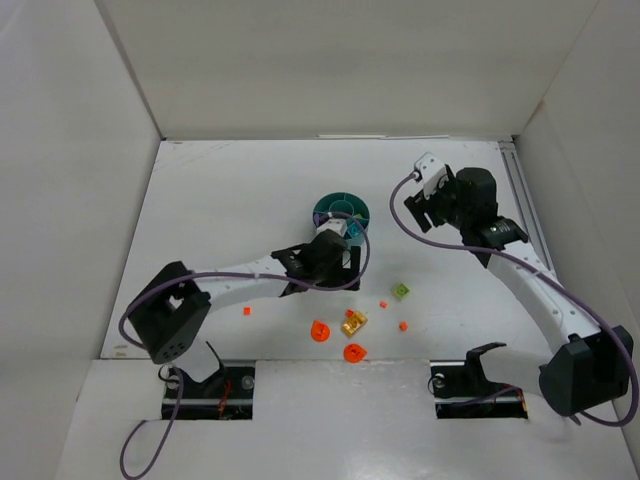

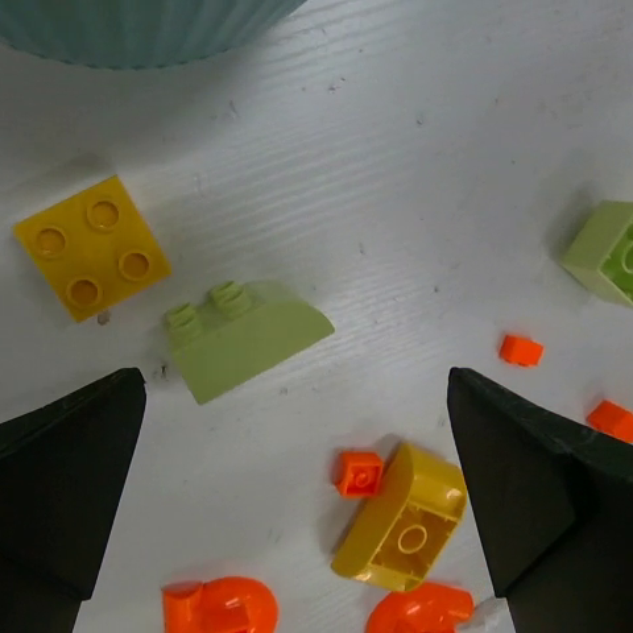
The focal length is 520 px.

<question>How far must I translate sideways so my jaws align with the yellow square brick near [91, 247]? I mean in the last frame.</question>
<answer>left: 56mm</answer>
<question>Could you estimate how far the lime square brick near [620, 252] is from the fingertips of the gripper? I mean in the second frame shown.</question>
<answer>147mm</answer>
